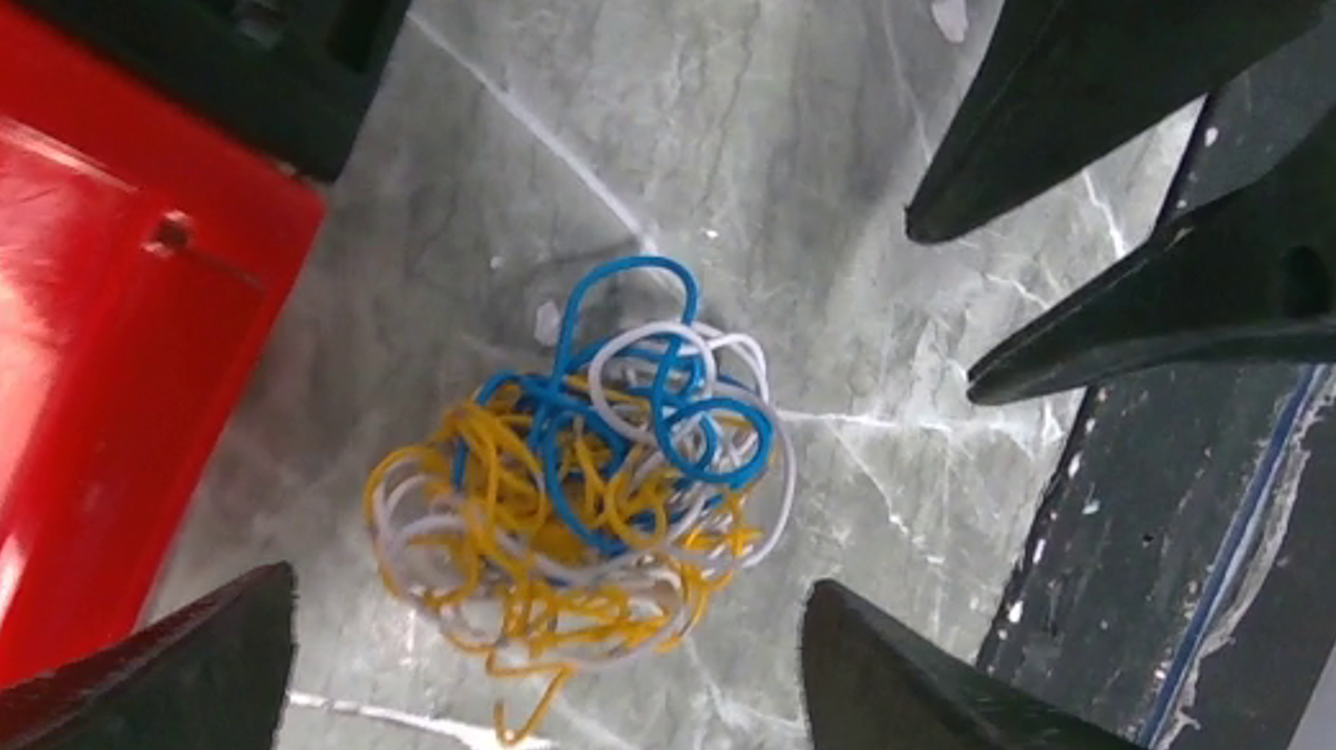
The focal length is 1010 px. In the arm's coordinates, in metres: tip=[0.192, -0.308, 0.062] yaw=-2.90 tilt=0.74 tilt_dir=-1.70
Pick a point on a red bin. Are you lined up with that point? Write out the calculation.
Red bin: pixel (1, 294)
Spot straight below the gripper: (498, 546)
Error right in the image ≈ -0.078 m
Error up in the image ≈ 0.043 m
Image right, in the arm's axes = (cos(yaw), sin(yaw)) = (cos(-2.90), sin(-2.90)) = (-0.971, -0.239)
Image up, in the arm's axes = (-sin(yaw), cos(yaw)) = (0.239, -0.971)
Move = error right × image right + error up × image up = -0.078 × (-0.971, -0.239) + 0.043 × (0.239, -0.971) = (0.086, -0.023) m
Goal = tip + move = (0.192, -0.308) + (0.086, -0.023) = (0.278, -0.331) m
Length of the move = √(0.086² + (-0.023)²) = 0.089 m
Lined up (within 0.02 m)? 0.089 ≥ 0.02, so no
